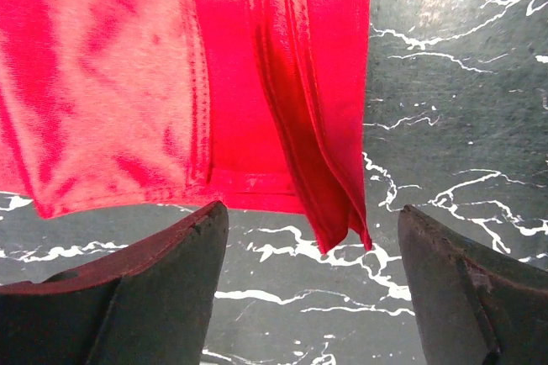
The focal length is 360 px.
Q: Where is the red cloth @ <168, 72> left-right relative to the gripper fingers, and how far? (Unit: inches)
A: left: 2.8 in
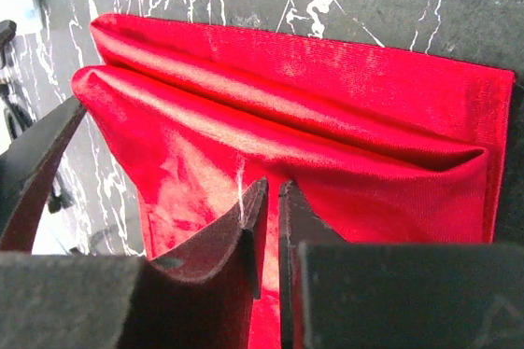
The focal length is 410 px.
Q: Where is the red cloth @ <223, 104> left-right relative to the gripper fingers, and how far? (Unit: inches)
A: left: 0.9 in
